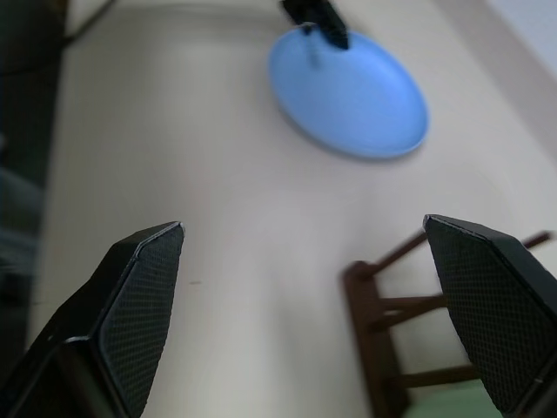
The spot at pixel column 145, row 232 is at a depth of 3.5 in.
The spot at pixel column 426, row 127 has a depth from the camera of 15.3 in.
The distance from the camera to the spot at pixel column 483, row 238 is 2.9 in.
The spot at pixel column 200, row 284 appears at a camera distance of 9.5 in.
